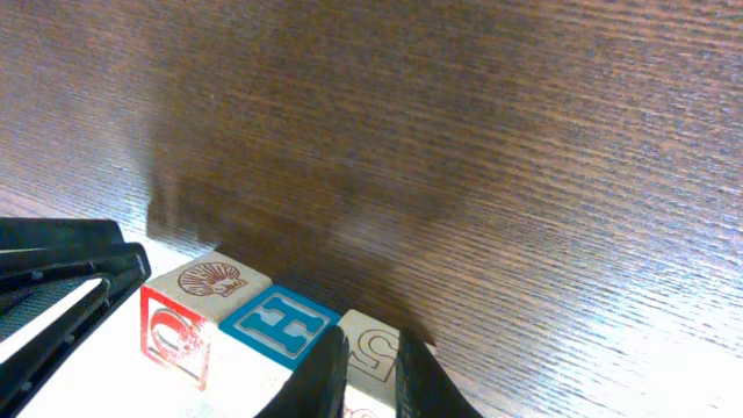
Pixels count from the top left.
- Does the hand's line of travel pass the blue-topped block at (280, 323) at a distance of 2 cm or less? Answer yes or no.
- no
